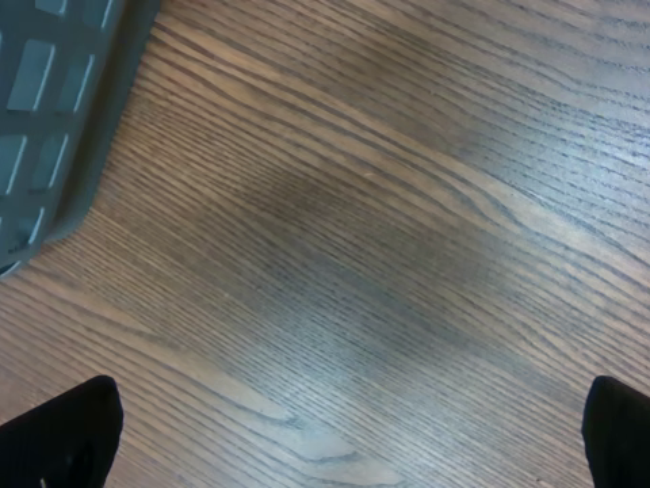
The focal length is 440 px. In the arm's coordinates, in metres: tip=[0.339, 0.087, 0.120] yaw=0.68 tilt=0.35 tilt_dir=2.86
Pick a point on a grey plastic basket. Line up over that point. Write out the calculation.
Grey plastic basket: pixel (16, 60)
Going straight down, the gripper lands at: (396, 270)
Offset right in the image ≈ -0.123 m
Offset up in the image ≈ 0.084 m
Image right, in the arm's axes = (cos(yaw), sin(yaw)) = (cos(0.68), sin(0.68)) = (0.778, 0.629)
Image up, in the arm's axes = (-sin(yaw), cos(yaw)) = (-0.629, 0.778)
Move = offset right × image right + offset up × image up = -0.123 × (0.778, 0.629) + 0.084 × (-0.629, 0.778) = (-0.149, -0.012) m
Goal = tip + move = (0.339, 0.087) + (-0.149, -0.012) = (0.190, 0.075) m
Distance to move = √((-0.149)² + (-0.012)²) = 0.149 m
Lined up to begin with (within 0.02 m)? 0.149 ≥ 0.02, so no
